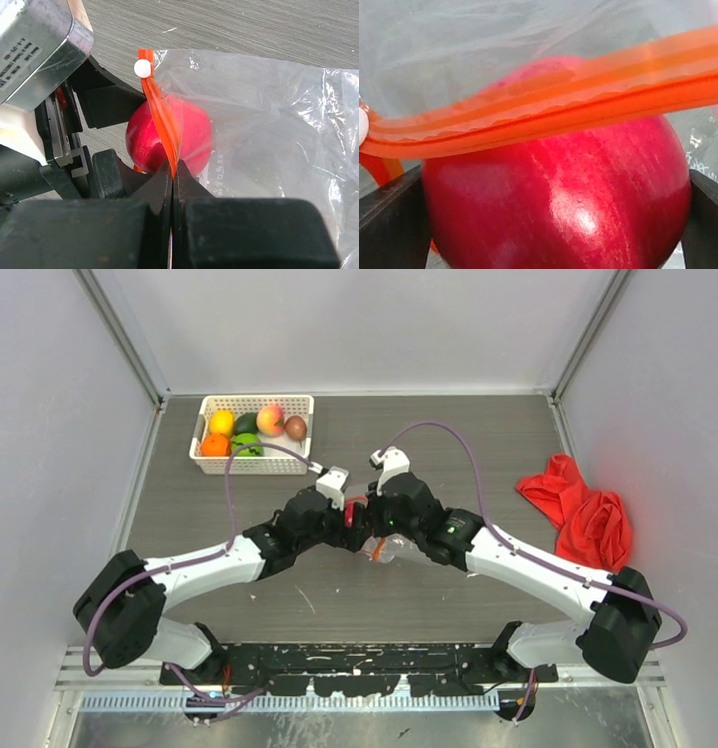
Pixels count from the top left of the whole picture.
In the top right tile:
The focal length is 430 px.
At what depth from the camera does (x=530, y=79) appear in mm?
94

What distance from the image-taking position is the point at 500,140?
0.294 ft

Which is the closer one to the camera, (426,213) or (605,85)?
(605,85)

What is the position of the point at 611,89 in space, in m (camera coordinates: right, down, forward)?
(0.013, -0.008, 0.075)

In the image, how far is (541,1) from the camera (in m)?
0.264

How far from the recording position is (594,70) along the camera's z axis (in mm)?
80

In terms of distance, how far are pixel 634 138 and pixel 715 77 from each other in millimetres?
40

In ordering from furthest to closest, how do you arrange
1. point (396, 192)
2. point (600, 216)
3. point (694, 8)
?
point (694, 8) > point (396, 192) > point (600, 216)

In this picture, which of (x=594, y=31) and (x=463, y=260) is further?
(x=594, y=31)

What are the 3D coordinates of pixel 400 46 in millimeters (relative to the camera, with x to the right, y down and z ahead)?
(-78, -50, 244)

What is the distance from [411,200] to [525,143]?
45mm

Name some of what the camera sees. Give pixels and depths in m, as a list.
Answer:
- red fruit (560, 214): 0.096 m

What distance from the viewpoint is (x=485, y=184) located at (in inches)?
3.97

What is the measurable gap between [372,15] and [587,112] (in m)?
0.206

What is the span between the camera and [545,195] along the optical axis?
9.6 cm

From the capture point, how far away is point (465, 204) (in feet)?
0.342

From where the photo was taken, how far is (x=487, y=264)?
10.3 centimetres
